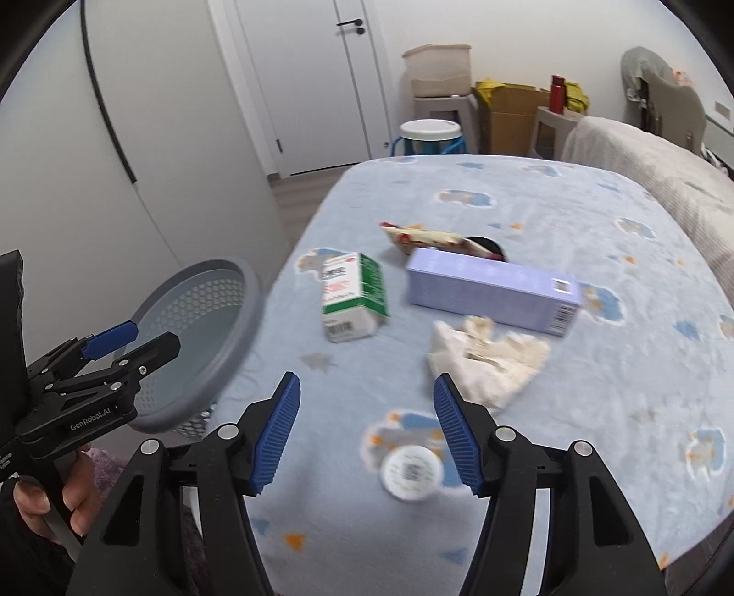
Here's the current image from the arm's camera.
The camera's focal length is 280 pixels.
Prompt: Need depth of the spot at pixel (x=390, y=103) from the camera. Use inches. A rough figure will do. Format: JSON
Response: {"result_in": 55}

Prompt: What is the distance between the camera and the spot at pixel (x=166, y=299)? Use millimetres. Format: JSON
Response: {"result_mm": 375}

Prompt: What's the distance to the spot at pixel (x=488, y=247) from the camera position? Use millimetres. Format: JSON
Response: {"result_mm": 284}

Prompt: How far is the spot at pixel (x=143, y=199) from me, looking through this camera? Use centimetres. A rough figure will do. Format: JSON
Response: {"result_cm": 46}

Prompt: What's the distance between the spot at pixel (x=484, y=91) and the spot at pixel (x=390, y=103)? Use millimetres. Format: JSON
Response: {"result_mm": 627}

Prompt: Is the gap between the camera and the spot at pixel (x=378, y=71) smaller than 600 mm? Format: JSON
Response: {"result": false}

